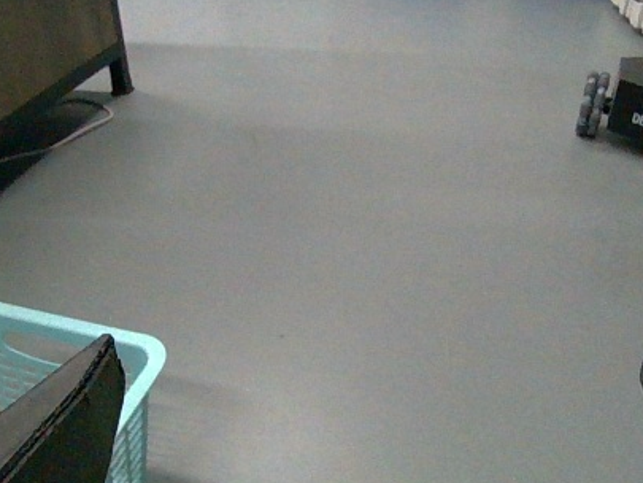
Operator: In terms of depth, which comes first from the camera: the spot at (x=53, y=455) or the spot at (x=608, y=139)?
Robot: Looks like the spot at (x=53, y=455).
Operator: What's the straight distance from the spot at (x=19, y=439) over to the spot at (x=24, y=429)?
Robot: Around 0.002 m, point to point.
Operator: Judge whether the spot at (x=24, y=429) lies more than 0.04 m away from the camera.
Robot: Yes
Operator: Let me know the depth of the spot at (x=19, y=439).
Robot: I'd say 0.075 m.
